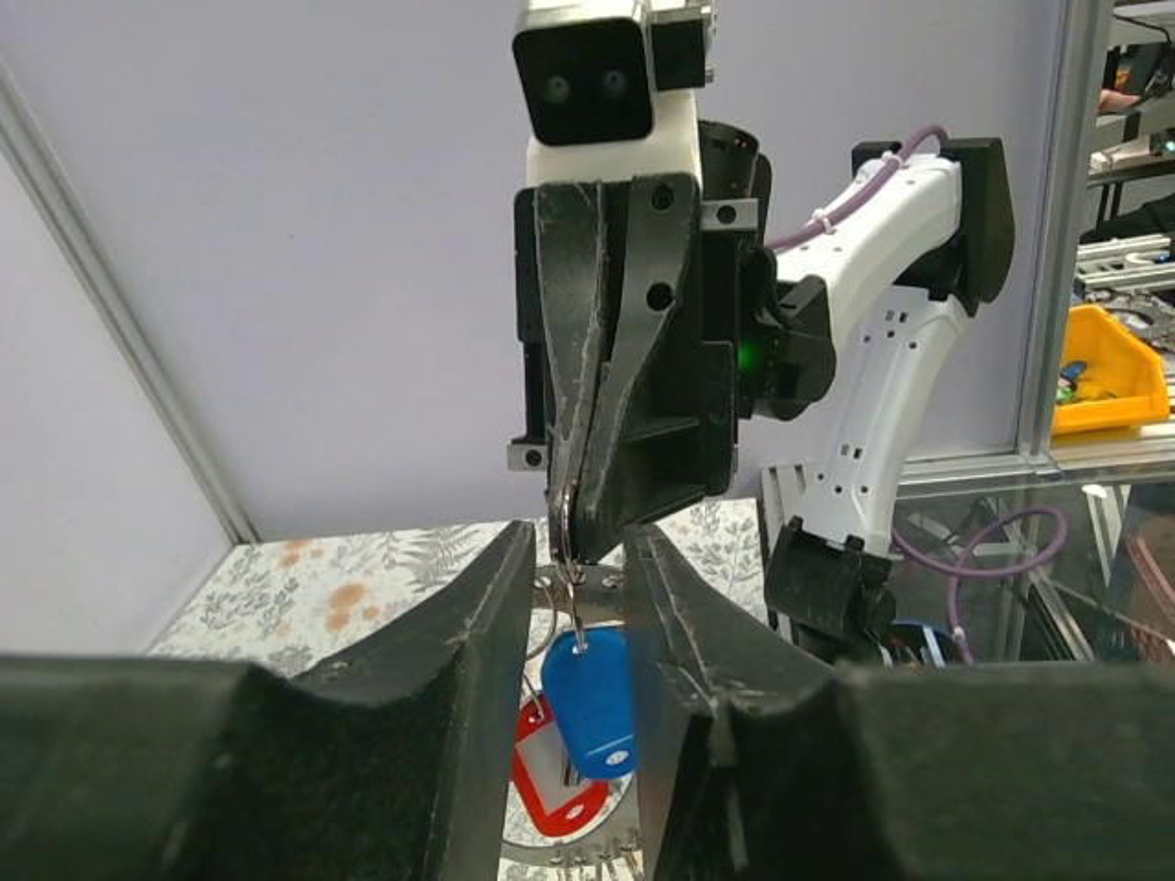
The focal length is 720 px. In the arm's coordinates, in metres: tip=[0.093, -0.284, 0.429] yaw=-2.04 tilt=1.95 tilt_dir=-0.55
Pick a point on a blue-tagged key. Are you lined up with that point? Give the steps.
Blue-tagged key: at (597, 705)
Going straight down, the gripper lands at: (591, 607)
Gap right in the image ≈ -0.001 m
Gap up in the image ≈ -0.015 m
Image right, in the arm's axes = (cos(yaw), sin(yaw)) = (cos(-2.04), sin(-2.04)) = (-0.452, -0.892)
Image up, in the arm's axes = (-sin(yaw), cos(yaw)) = (0.892, -0.452)
Move = gap right × image right + gap up × image up = -0.001 × (-0.452, -0.892) + (-0.015) × (0.892, -0.452) = (-0.013, 0.008) m
Target = tip + move = (0.093, -0.284) + (-0.013, 0.008) = (0.080, -0.276) m
Distance to move = √((-0.013)² + 0.008²) = 0.015 m
Lined up (within 0.02 m)? 0.015 < 0.02, so yes
